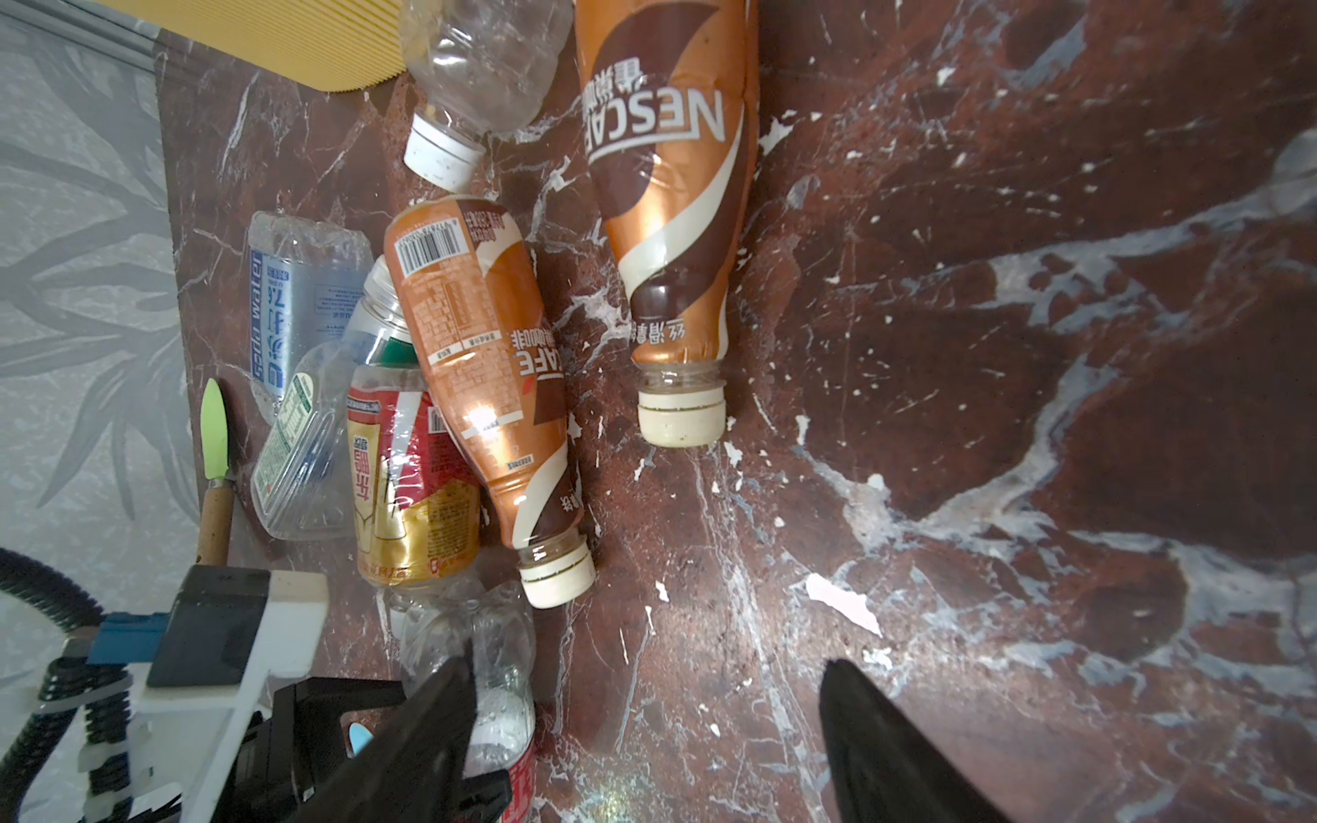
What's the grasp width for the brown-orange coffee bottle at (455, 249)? about 0.050 m
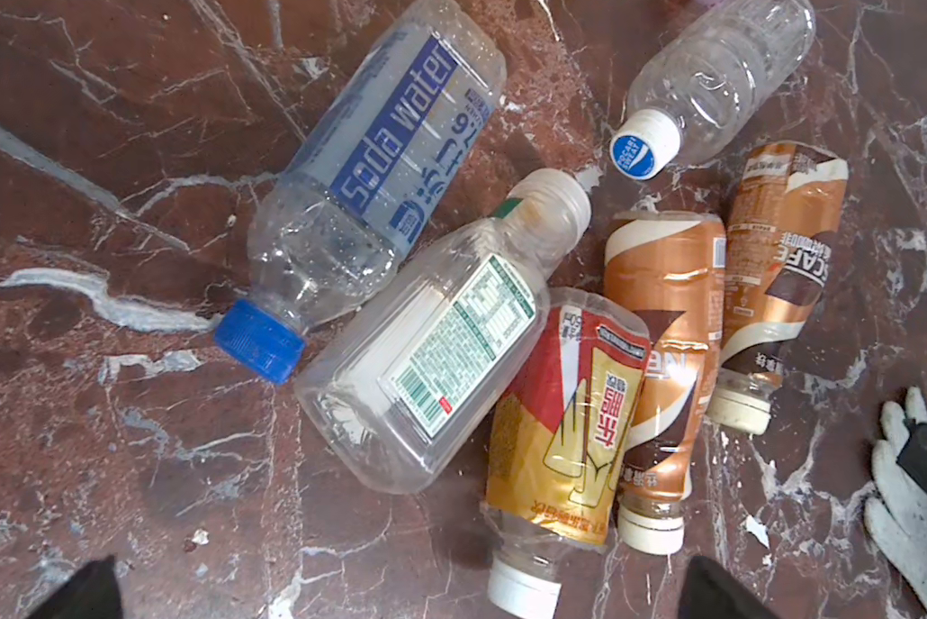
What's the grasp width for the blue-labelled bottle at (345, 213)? about 0.055 m
